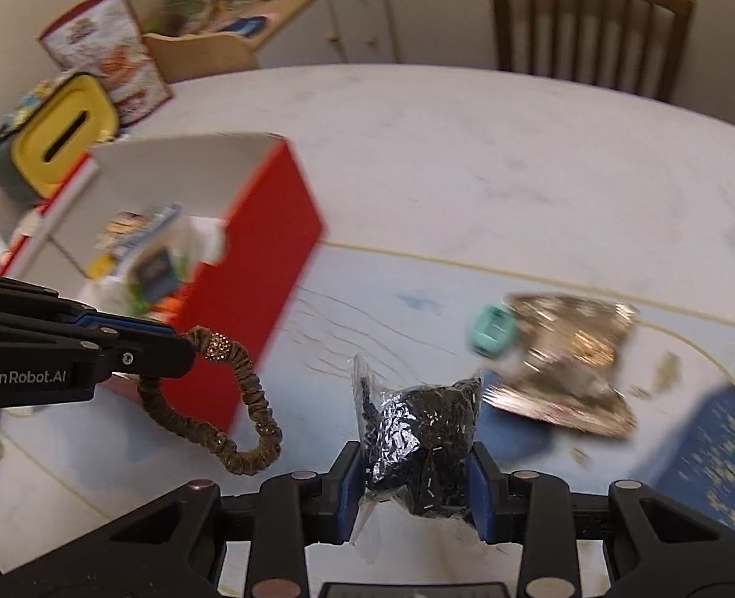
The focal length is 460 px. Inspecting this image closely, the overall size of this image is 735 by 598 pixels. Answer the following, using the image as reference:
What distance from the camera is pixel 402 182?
44.1cm

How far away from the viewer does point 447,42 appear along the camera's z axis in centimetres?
108.7

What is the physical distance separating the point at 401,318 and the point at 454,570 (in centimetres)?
18.3

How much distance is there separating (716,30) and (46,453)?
4.687 ft

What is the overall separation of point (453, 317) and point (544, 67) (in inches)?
37.47

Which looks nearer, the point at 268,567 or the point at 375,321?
the point at 268,567

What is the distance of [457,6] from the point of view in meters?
0.996

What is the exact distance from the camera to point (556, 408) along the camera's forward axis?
26.9cm

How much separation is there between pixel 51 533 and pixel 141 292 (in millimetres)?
236

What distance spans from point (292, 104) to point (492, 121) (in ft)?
0.867

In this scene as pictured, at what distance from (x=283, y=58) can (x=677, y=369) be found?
0.776 m

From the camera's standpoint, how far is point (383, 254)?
15.54 inches

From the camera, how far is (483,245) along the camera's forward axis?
37.6cm

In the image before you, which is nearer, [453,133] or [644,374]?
[644,374]

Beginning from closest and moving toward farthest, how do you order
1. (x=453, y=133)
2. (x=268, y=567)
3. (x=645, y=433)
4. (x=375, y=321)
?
(x=268, y=567) → (x=645, y=433) → (x=375, y=321) → (x=453, y=133)

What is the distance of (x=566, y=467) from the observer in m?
0.267

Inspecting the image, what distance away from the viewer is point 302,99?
1.915ft

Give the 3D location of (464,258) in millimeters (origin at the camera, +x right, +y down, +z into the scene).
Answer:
(77, -33, 373)

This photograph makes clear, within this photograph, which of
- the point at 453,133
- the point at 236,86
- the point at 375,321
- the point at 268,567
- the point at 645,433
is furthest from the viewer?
the point at 236,86

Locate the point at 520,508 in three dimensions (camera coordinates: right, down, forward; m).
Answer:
(0.031, 0.042, 0.086)

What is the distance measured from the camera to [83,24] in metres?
0.525

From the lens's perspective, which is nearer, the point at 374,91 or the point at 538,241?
the point at 538,241

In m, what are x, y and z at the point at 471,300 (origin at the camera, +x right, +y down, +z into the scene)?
(0.077, 0.001, 0.349)
